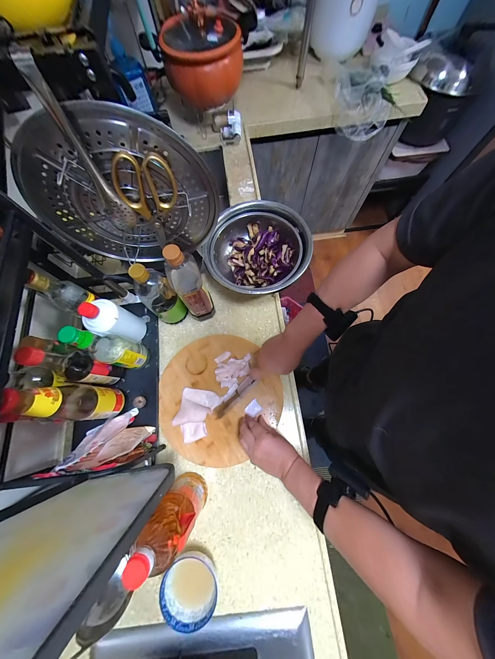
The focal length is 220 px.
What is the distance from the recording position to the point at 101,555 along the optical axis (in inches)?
10.18

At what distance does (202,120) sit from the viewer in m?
0.880

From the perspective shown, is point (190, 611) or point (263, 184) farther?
point (263, 184)

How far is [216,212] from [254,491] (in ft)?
2.111

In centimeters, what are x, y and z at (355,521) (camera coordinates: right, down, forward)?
(15.7, 28.1, 32.4)

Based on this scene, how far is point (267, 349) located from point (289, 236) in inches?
14.70

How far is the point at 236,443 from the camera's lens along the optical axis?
1.793 feet

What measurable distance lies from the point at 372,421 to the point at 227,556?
0.460 m

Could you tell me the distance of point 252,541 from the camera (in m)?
0.493

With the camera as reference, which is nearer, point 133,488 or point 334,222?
point 133,488

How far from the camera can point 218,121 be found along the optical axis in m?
0.857

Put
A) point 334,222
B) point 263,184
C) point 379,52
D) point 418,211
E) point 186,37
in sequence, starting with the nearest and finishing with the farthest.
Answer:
point 418,211, point 186,37, point 379,52, point 263,184, point 334,222

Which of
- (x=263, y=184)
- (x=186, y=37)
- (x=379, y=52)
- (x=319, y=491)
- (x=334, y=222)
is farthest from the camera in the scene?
(x=334, y=222)

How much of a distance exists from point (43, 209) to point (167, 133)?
0.252 m

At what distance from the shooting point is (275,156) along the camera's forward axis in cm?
105.8

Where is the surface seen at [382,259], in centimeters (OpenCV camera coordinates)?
(21.0, -10.9, 34.4)

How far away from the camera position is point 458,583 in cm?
23.4

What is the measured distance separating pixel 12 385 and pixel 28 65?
44.8 centimetres

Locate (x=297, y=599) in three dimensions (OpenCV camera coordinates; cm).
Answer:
(10.5, 56.6, 46.4)

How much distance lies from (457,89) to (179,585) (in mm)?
1905

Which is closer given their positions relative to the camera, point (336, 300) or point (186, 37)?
point (336, 300)

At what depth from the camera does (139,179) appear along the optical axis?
35.2 centimetres

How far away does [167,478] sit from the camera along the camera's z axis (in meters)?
0.411
